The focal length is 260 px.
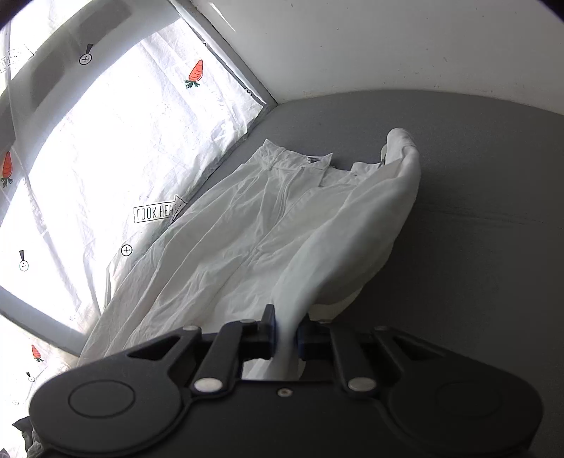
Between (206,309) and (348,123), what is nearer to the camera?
(206,309)

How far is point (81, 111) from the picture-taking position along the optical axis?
358 millimetres

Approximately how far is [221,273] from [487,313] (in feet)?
0.896

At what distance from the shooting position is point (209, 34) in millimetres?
449

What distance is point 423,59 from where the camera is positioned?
26.9 cm

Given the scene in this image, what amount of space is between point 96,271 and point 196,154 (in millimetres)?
369

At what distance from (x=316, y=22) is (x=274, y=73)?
215 mm

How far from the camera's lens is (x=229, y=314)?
27.8 centimetres

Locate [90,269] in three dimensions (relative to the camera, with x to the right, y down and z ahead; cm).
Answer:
(-46.3, 5.5, 48.7)

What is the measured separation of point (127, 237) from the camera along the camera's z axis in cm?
53.5

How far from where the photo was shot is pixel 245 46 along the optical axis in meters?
0.471

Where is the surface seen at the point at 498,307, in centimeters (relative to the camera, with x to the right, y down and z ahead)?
(15.3, 4.5, 14.3)

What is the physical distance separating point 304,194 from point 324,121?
0.223 metres

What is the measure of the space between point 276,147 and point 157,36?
1.276 ft

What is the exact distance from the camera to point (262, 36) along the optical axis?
41.3 centimetres

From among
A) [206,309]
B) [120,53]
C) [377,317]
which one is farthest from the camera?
[120,53]

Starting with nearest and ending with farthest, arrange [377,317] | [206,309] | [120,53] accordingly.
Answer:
[377,317]
[206,309]
[120,53]

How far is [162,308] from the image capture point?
0.326 m

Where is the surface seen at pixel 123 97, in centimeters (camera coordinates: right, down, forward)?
(-35.0, -31.4, 41.1)

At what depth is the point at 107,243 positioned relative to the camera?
0.504m

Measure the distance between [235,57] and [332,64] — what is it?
0.270 m

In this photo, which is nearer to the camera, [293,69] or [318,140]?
[318,140]

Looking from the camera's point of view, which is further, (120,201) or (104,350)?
(120,201)
